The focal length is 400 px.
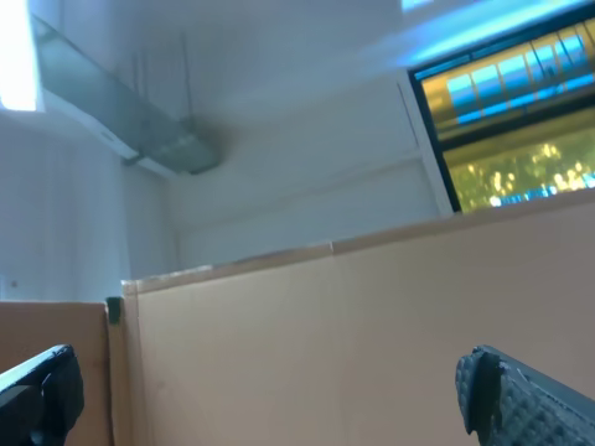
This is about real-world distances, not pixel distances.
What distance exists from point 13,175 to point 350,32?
8.201ft

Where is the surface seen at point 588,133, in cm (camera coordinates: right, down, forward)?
(189.1, -58.6, 270.1)

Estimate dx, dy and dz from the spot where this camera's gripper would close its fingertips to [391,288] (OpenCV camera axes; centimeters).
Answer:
(19.1, 9.6, 71.6)

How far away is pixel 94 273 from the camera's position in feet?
9.313

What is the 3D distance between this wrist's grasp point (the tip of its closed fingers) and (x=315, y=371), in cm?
76.5

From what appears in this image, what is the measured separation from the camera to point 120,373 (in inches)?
34.54

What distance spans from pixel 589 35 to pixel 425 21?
110.4cm

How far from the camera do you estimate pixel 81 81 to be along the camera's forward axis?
2.385 metres

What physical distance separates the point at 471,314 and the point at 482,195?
2.281 metres

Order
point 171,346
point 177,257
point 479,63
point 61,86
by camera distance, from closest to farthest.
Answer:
point 171,346
point 61,86
point 479,63
point 177,257

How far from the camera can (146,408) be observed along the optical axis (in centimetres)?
88.5

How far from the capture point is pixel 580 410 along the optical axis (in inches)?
2.58

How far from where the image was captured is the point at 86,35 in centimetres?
265.0

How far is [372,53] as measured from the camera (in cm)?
285.5

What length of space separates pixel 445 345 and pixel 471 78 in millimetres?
2717

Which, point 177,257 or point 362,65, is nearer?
point 362,65

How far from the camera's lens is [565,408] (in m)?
0.067

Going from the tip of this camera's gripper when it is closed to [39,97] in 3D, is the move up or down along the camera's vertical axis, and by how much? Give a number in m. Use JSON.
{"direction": "up", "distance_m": 0.593}

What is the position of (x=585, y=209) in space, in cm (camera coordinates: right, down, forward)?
(52.4, -2.4, 75.5)

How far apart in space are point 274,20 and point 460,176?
1687 mm

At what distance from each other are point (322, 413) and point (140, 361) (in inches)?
17.16

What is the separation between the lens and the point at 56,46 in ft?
6.955

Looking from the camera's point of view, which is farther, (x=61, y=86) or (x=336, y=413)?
(x=61, y=86)

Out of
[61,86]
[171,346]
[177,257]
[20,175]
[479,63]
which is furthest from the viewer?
[177,257]

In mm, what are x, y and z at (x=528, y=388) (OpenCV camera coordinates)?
(43, 31, 76)

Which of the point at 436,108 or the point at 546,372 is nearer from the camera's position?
the point at 546,372

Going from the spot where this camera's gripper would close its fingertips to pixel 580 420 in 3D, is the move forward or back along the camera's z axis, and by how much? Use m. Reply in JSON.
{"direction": "back", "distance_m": 0.031}
